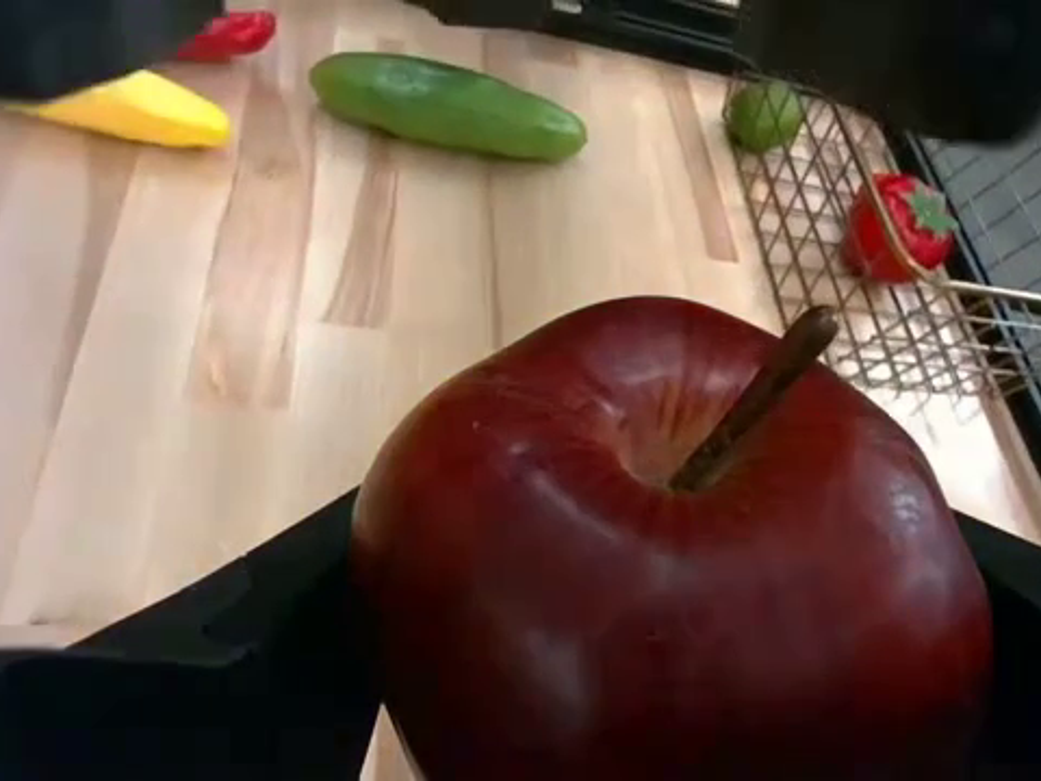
From the camera, how far is the apple, in centimeters? 5.7 centimetres.
gripper aperture needed for the cucumber, in centimeters? 4.8 centimetres.
Measure longest side of the cucumber. In centimeters, please. 16.6 centimetres.
